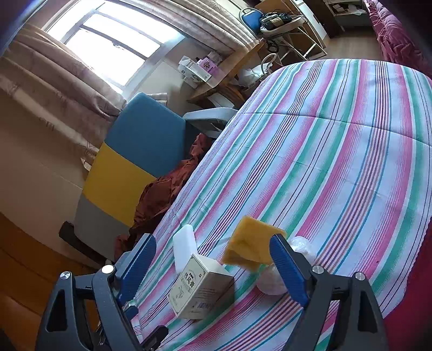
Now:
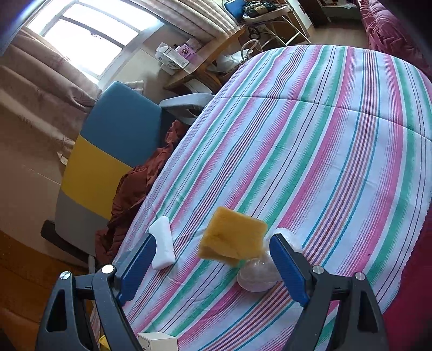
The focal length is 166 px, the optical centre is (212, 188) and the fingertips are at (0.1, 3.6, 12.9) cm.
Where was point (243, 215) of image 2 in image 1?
[265, 223]
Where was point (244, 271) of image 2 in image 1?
[263, 275]
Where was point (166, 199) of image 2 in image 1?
[190, 209]
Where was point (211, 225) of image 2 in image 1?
[236, 232]
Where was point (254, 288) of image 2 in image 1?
[272, 292]
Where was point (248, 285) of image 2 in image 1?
[266, 288]
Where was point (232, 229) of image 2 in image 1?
[255, 236]
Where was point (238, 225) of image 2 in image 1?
[260, 233]
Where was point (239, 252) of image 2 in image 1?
[260, 257]
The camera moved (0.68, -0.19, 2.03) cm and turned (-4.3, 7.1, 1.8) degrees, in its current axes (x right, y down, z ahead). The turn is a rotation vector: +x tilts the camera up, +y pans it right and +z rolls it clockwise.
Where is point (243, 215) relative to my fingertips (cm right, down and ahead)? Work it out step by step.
Same point in image 1: (265, 223)
Lens distortion: small
Without the rotation = (265, 223) rotated by (4.3, -7.1, -1.8) degrees = (243, 208)
Shift in y = 208 − 215 = -7 px, too small to triangulate
Depth by eye ≈ 14.5 cm
Right of the camera = (x − centre x) × depth ÷ focal length = (243 − 212) × 14.5 ÷ 166 = 2.7 cm
Down from the camera = (y − centre y) × depth ÷ focal length = (215 − 188) × 14.5 ÷ 166 = 2.4 cm
Offset = (right, down, depth) − fingertips = (2.7, 2.4, 14.5) − (0.1, 3.6, 12.9) = (2.6, -1.2, 1.6) cm
If I closed now, would that point be between the fingertips? no
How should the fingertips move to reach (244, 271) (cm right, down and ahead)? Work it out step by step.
Same point in image 1: (263, 275)
Lens distortion: too large to triangulate
Depth by eye ≈ 14.3 cm
Right of the camera ≈ 3.1 cm
Down from the camera ≈ 7.9 cm
Offset = (right, down, depth) − fingertips = (3.1, 7.9, 14.3) − (0.1, 3.6, 12.9) = (3.0, 4.3, 1.4) cm
If I closed now, would that point be between the fingertips? no
